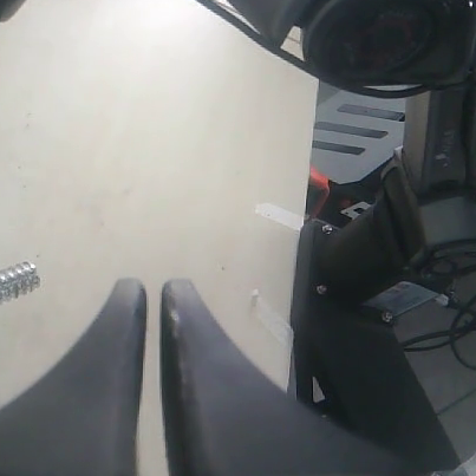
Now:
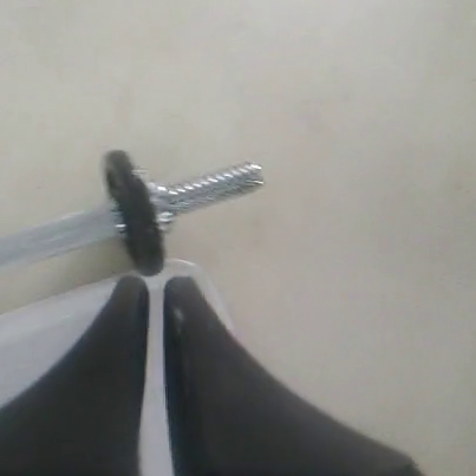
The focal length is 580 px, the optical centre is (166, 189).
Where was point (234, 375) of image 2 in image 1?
on the gripper
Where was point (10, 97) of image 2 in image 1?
out of view
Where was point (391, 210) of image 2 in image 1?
hidden
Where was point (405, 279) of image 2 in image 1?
hidden
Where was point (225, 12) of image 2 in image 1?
out of view
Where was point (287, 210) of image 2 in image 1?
[68, 306]
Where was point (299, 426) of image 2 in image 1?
on the gripper
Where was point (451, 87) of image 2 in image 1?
[211, 179]
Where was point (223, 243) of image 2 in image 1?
[2, 349]
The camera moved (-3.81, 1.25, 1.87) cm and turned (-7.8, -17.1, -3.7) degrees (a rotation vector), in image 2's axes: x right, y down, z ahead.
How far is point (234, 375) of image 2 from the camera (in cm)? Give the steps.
In image 1: it moves with the camera, so can't triangulate
Depth ≈ 7.7 cm
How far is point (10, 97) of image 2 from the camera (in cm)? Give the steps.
In image 1: out of view, so can't triangulate
Depth ≈ 49.3 cm
